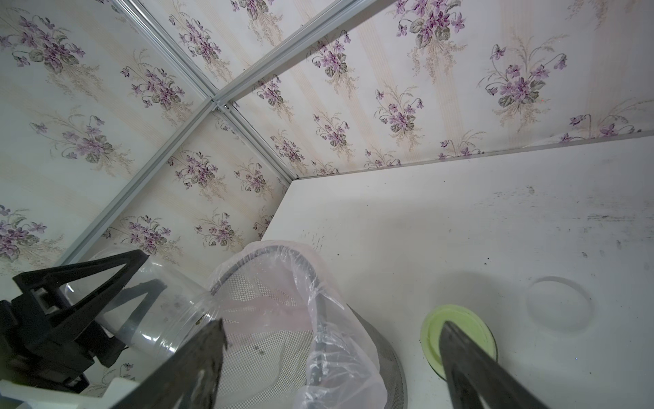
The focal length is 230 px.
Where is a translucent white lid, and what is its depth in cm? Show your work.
Position in the image: (559, 304)
Edges: (554, 330), (564, 278)
Apparent span = √((564 − 554)² + (330 − 278)²) = 53 px
True span ≈ 7.3 cm
Distance = focal length × true span / apparent span = 230 × 7.3 / 53 = 31.7 cm
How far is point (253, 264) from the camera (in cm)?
33.0
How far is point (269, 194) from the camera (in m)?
0.932
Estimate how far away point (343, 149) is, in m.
0.752
